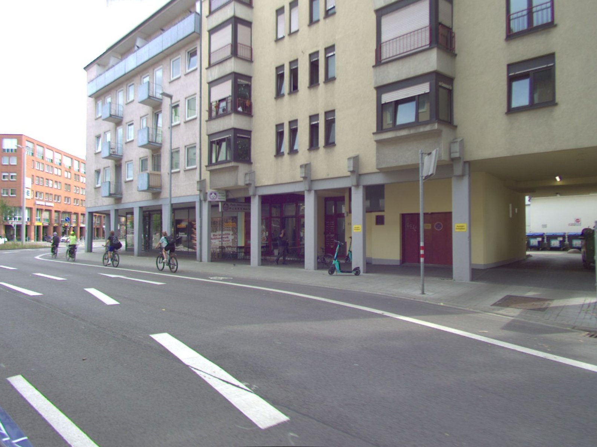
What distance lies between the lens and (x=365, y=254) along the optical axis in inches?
558

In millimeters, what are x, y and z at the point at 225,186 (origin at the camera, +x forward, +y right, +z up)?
(18127, -3604, 1781)

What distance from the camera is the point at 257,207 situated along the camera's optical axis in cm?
1779

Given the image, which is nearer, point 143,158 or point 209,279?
point 209,279

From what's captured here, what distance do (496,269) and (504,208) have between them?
325cm

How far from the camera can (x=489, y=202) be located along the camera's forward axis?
14.1 metres

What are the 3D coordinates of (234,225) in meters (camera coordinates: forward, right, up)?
(23.36, -4.04, -0.11)

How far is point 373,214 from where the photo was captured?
1679cm

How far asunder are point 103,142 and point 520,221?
95.8ft

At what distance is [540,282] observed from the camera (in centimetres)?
1136

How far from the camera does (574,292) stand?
1003 cm

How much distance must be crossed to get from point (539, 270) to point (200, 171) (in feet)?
53.6

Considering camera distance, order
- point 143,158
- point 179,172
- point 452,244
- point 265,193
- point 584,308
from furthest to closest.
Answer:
1. point 143,158
2. point 179,172
3. point 265,193
4. point 452,244
5. point 584,308

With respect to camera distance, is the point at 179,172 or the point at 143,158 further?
the point at 143,158

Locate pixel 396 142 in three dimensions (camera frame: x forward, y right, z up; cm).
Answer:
(1255, 327, 264)

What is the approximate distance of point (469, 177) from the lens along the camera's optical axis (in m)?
11.9

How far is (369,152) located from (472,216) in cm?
420

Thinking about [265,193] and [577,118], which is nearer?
[577,118]

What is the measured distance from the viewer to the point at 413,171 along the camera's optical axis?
510 inches

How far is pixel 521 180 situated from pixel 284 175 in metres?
10.0

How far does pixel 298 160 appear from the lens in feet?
53.0

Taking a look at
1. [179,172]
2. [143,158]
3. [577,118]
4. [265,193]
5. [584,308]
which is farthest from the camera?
[143,158]

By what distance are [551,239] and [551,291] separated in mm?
24189
